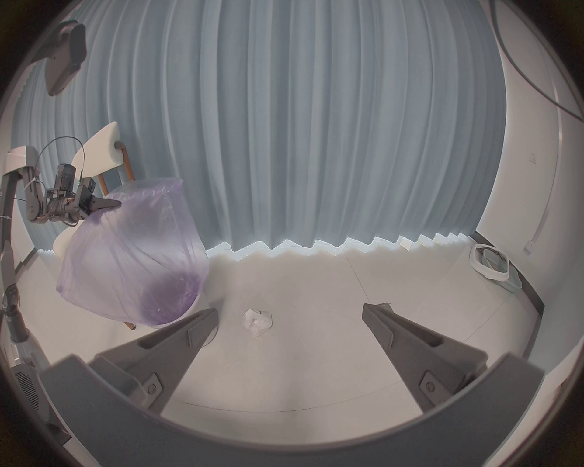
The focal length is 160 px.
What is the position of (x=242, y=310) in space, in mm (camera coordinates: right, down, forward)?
(-196, 308, 581)

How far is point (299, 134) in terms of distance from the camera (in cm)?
59.1

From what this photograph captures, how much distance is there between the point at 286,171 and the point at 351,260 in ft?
1.810

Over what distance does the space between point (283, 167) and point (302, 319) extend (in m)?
0.636

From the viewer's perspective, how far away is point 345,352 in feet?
1.429

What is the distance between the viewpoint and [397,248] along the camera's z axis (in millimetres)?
843

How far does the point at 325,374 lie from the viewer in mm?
384

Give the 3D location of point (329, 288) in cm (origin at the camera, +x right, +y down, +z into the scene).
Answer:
(16.8, 23.6, 66.0)

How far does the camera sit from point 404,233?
33.35 inches

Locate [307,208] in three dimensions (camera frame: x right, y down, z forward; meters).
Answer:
(0.081, -0.125, 0.756)

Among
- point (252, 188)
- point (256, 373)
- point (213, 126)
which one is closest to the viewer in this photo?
point (256, 373)

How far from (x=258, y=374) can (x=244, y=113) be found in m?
0.968

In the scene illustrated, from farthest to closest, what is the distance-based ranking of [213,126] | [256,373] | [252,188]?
[252,188] → [213,126] → [256,373]

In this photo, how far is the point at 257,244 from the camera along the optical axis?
93.5 centimetres

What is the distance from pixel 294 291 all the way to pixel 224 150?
2.177ft

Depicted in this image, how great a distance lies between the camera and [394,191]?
71.0 centimetres

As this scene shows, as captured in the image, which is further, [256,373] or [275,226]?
[275,226]

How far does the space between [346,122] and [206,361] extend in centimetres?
104.7

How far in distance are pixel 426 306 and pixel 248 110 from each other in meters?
1.142

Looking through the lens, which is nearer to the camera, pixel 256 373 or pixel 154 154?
pixel 256 373

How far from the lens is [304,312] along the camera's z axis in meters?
0.573

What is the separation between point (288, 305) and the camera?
0.602 metres

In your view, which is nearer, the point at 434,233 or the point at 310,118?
the point at 310,118
